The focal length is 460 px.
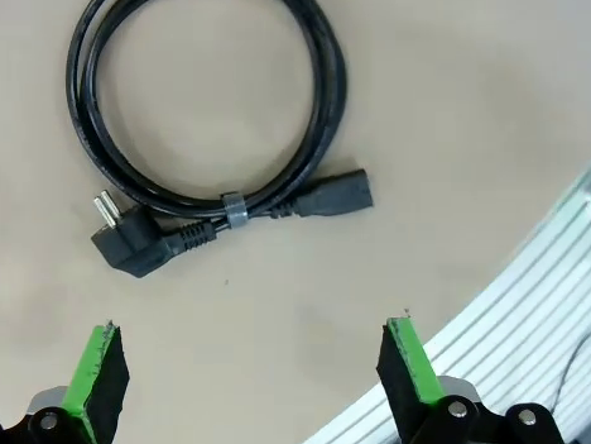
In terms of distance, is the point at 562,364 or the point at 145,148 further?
the point at 562,364

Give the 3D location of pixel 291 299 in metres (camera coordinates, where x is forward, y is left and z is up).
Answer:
(0.298, 0.003, -0.050)

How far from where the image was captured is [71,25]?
0.739 ft

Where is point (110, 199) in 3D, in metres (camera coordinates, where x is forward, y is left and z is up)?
(0.255, 0.109, 0.014)

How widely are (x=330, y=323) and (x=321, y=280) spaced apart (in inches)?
1.33

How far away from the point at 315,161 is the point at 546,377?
0.538 meters

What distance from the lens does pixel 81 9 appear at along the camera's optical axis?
224 millimetres

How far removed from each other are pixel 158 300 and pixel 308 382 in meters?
0.125

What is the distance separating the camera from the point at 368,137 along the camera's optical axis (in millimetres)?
275

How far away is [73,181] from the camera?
0.822 feet

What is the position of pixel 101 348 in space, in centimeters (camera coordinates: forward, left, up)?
(11.8, 5.5, -3.6)

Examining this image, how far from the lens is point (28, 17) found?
218 mm

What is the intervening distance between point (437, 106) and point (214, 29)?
5.69 inches

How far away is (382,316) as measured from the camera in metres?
0.314

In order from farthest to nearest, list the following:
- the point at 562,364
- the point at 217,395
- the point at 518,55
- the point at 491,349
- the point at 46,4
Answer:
the point at 562,364 → the point at 491,349 → the point at 217,395 → the point at 518,55 → the point at 46,4

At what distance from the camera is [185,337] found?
293 mm

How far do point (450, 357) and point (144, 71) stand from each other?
466mm

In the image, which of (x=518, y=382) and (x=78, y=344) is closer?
(x=78, y=344)

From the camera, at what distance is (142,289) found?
27.8 centimetres

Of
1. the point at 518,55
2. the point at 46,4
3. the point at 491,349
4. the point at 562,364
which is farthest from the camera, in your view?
the point at 562,364

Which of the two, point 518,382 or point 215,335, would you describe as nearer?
point 215,335

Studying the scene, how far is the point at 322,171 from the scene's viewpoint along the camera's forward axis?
0.277m

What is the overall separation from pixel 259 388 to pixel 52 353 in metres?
0.152
